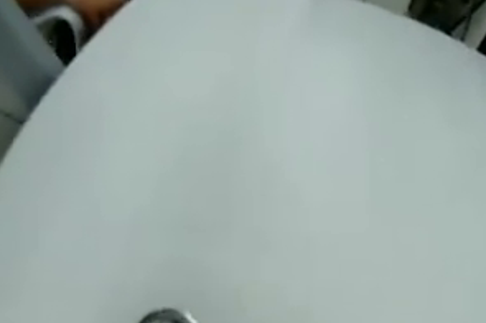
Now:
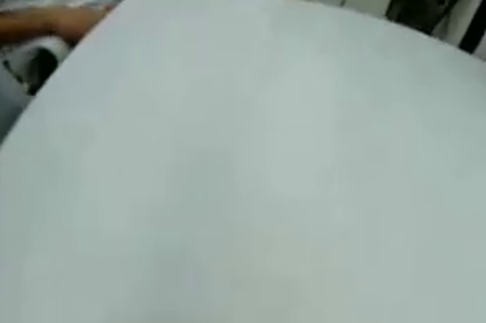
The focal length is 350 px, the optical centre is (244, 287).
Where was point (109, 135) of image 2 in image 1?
[138, 113]
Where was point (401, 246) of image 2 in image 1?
[409, 235]
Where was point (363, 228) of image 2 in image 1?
[375, 216]
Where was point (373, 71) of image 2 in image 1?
[392, 68]
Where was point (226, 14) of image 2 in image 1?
[253, 1]
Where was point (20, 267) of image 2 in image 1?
[48, 234]
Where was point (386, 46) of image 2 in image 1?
[406, 44]
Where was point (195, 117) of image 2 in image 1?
[222, 101]
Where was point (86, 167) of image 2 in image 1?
[115, 141]
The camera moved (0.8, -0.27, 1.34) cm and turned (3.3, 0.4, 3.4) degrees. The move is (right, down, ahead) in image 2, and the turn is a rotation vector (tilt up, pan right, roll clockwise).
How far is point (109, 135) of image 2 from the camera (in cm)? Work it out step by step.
In image 1: (138, 113)
Lens distortion: too large to triangulate
Depth by eye ≈ 20.0 cm
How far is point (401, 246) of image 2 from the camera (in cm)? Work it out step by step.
In image 1: (409, 235)
Lens distortion: too large to triangulate
Depth by eye ≈ 18.1 cm
